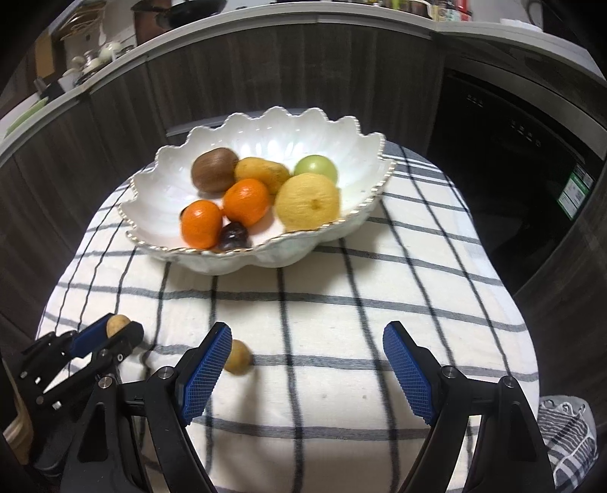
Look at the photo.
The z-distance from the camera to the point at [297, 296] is 18.6 cm.
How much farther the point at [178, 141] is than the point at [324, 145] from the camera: 44.0 cm.
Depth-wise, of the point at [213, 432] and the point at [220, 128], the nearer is the point at [213, 432].
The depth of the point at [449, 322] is 16.1 cm.
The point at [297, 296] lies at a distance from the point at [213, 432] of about 12.4 cm.
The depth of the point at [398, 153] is 33.2 cm.
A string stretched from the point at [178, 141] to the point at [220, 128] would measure 62.9 cm.
